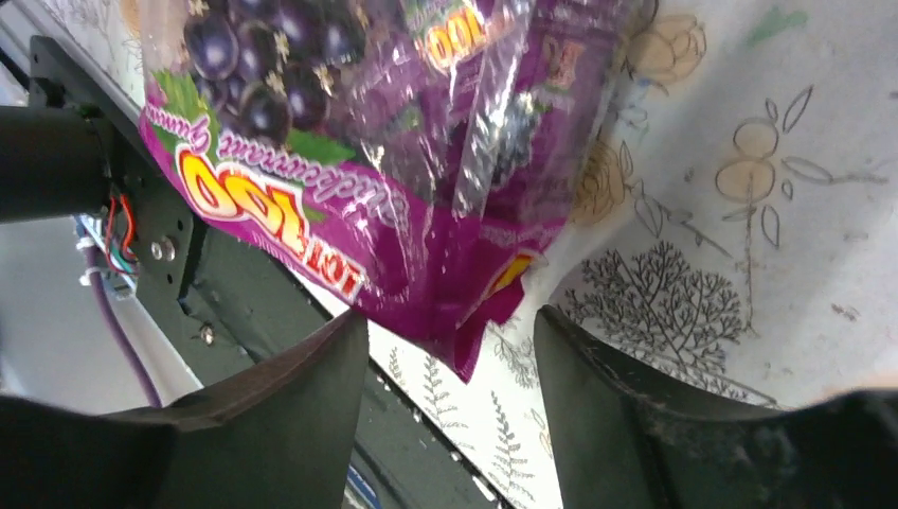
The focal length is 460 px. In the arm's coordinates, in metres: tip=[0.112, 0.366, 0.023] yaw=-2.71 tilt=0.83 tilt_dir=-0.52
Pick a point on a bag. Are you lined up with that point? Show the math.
Bag: pixel (369, 129)
Spot straight below the gripper: (479, 300)
Offset right in the image: about 0.008 m (measured in the arm's xy plane; from this camera angle, the point appears left of the landing spot)
Offset up in the image: about 0.057 m
Image right, in the arm's axes = (cos(yaw), sin(yaw)) = (cos(-2.71), sin(-2.71)) = (-0.908, -0.418)
Image up, in the arm's axes = (-sin(yaw), cos(yaw)) = (0.418, -0.908)
Move = offset right * image right + offset up * image up = 0.008 * (-0.908, -0.418) + 0.057 * (0.418, -0.908) = (0.017, -0.055) m
Target = tip + move = (0.112, 0.366) + (0.017, -0.055) = (0.129, 0.311) m
Length of the move = sqrt(0.017^2 + (-0.055)^2) = 0.058 m
Lined up (within 0.02 m)? 0.058 >= 0.02, so no
